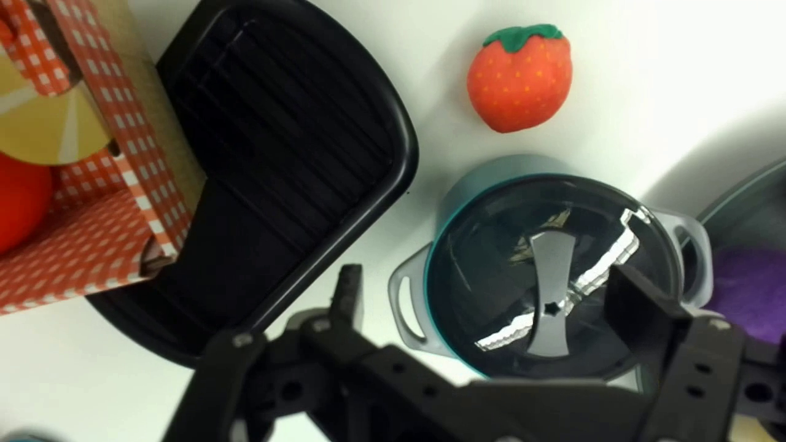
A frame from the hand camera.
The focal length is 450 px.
Q1. What is the depth value of the red fruit at (519, 75)?
A. 21.7 cm B. 12.1 cm
A1. A

Q2. ok so the lid at (530, 244) and the black tray at (293, 117), which one is further away from the camera in this shot
A. the black tray B. the lid
A2. A

Q3. open gripper how much for the red fruit at (519, 75)?
A. 7.5 cm B. 5.0 cm C. 11.1 cm D. 16.6 cm
A3. B

